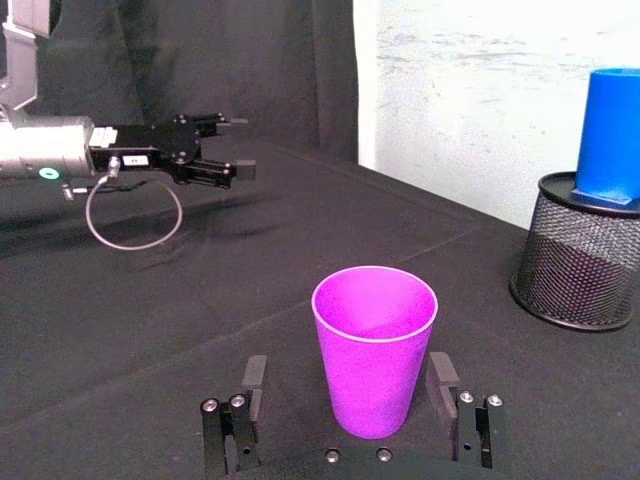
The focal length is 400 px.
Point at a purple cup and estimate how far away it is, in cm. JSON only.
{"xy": [375, 345], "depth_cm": 17.4}
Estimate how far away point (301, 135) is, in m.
1.000
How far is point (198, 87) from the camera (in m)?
0.802
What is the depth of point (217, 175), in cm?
36.8
